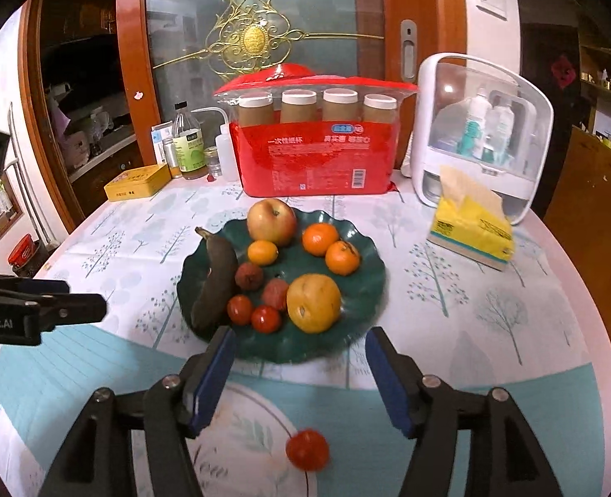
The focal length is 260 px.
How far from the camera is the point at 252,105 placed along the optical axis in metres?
0.341

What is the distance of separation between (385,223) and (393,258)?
83 mm

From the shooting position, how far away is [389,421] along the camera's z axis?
172 millimetres

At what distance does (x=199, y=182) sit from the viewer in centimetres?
55.8

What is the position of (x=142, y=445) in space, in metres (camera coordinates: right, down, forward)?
(-0.151, 0.179, 0.144)

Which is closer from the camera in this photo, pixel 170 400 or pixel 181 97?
pixel 170 400

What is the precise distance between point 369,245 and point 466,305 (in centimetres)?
14.6

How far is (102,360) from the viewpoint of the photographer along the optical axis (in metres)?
0.208

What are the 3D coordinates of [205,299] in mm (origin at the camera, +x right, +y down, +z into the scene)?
(-102, 51, 240)

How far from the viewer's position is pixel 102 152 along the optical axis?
3.626 feet

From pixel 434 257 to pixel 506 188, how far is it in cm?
20.6

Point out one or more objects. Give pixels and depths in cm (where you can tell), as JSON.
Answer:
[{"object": "yellow tin", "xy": [137, 182], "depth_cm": 50.3}, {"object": "yellow orange", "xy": [314, 296], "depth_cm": 22.0}, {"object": "yellow tissue pack", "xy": [472, 223], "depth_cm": 30.1}, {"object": "apple", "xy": [271, 221], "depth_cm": 31.1}, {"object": "dark green wavy plate", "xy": [362, 323]}, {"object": "dark banana", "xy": [216, 282], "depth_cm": 26.0}]

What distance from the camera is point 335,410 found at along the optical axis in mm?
185

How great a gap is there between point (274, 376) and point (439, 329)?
0.180 metres

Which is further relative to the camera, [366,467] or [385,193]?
[385,193]

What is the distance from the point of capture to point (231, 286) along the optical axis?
26.7 centimetres

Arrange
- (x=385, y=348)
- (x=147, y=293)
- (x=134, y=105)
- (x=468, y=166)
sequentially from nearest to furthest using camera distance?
(x=385, y=348)
(x=147, y=293)
(x=468, y=166)
(x=134, y=105)

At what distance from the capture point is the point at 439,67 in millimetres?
283
